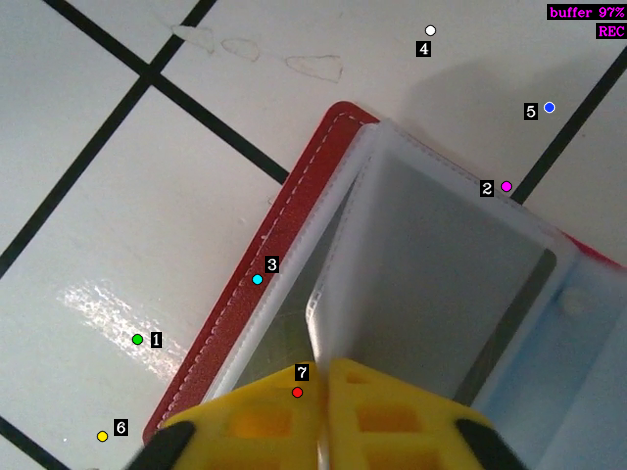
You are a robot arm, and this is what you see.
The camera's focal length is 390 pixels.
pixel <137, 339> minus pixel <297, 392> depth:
29 millimeters
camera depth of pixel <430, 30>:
104 millimeters
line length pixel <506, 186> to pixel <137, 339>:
108 millimeters
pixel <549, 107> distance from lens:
104 millimeters
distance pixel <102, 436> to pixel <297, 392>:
65 millimeters
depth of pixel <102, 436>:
103 millimeters
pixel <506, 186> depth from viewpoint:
104 millimeters
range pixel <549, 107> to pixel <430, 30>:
38 millimeters
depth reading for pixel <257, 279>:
102 millimeters
